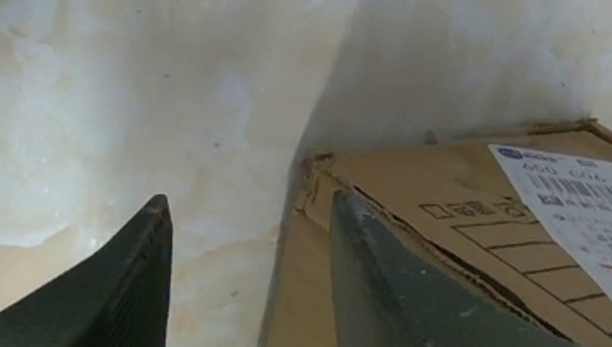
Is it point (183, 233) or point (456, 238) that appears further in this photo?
point (183, 233)

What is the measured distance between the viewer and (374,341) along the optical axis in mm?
100

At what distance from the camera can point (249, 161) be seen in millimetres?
227

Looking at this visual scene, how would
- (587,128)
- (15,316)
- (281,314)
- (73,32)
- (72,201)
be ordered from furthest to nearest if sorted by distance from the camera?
(587,128) → (281,314) → (72,201) → (73,32) → (15,316)

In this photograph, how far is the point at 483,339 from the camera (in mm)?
79

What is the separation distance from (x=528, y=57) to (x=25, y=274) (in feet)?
0.625

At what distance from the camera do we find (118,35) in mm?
188

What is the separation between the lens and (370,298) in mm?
100

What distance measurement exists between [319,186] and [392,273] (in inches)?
4.97

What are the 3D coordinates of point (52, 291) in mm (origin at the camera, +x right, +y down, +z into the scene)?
(-34, 16, 94)

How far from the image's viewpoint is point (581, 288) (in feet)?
0.608

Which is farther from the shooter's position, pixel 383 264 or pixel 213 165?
pixel 213 165

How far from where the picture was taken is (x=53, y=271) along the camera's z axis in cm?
20.9

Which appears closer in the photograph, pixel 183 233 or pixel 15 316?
pixel 15 316

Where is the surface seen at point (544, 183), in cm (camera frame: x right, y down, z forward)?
(7.6, 0.3, 23.8)

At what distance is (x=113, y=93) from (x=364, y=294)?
115 millimetres

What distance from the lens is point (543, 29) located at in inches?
10.55

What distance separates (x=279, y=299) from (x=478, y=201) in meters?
0.077

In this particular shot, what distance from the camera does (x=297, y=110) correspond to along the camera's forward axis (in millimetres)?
228

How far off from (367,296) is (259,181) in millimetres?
134

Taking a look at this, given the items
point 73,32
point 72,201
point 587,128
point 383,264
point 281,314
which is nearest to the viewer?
point 383,264

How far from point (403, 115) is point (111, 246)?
0.158 metres

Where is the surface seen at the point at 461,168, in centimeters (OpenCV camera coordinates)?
(5.0, -0.2, 23.8)
